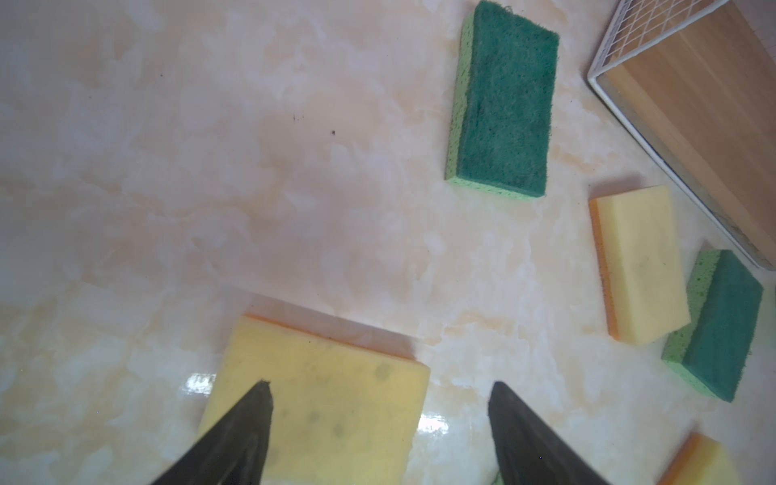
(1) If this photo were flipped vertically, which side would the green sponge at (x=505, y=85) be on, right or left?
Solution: right
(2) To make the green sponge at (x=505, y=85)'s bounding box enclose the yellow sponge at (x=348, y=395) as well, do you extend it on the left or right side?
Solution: left
